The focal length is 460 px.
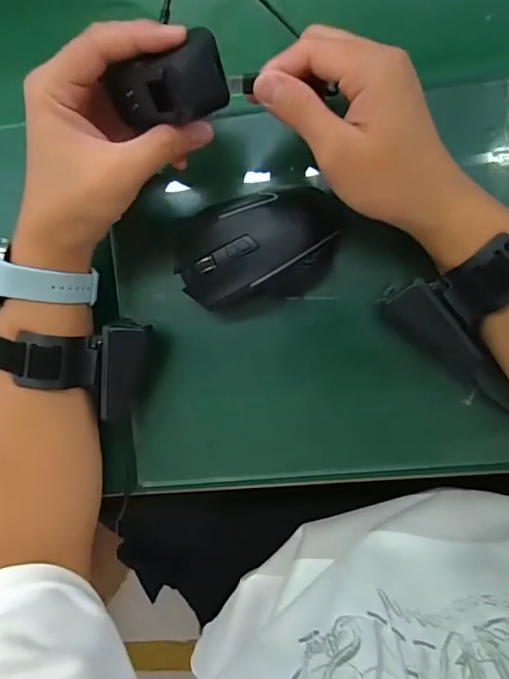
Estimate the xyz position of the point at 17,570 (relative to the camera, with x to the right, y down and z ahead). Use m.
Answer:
(-0.153, 0.149, 0.294)

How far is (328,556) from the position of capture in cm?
38.7

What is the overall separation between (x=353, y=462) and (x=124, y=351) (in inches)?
8.44

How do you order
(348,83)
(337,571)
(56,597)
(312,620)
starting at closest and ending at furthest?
(348,83) → (56,597) → (312,620) → (337,571)

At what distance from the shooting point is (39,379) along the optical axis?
29.2 centimetres

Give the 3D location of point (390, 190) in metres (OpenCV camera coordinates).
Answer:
(0.076, -0.083, 0.256)

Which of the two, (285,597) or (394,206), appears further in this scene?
(285,597)

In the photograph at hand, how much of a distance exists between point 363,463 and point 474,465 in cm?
8.6

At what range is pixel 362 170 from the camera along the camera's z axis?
0.255 m

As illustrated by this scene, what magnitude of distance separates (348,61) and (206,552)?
1.588 ft

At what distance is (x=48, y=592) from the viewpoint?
283 millimetres

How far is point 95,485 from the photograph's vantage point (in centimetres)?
34.2

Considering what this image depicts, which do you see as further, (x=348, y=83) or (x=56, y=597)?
(x=56, y=597)

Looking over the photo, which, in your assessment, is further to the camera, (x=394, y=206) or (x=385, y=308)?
(x=385, y=308)

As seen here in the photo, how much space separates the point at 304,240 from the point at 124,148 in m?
0.125

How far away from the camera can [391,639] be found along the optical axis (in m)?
0.292

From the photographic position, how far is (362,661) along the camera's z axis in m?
0.266

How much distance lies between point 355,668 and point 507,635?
0.093m

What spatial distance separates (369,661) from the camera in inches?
10.56

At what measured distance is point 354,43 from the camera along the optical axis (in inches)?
9.49

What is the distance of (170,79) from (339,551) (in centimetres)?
36.1

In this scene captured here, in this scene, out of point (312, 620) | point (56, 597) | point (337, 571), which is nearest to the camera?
point (56, 597)

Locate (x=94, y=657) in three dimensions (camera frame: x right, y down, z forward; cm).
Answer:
(-9.1, 18.1, 26.0)
